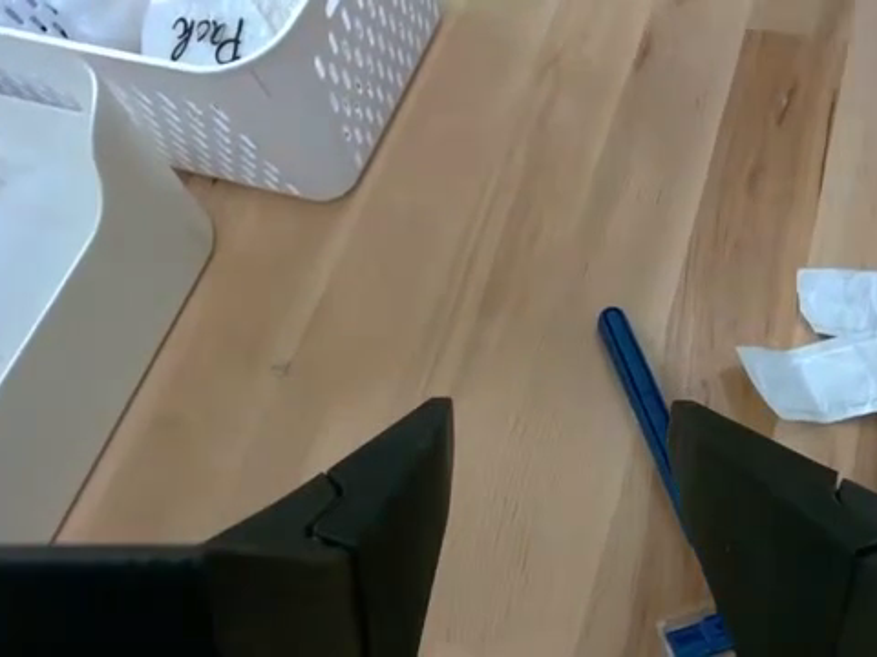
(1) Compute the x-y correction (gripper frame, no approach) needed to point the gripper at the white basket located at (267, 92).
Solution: left by 3.4 in and up by 2.5 in
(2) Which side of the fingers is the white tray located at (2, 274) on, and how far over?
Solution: left by 9.3 in
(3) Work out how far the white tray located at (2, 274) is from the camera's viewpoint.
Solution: 10.2 in
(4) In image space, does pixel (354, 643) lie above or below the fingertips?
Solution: below
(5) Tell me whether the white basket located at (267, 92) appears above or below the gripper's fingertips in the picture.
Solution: above
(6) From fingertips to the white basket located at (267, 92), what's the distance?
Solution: 6.0 in
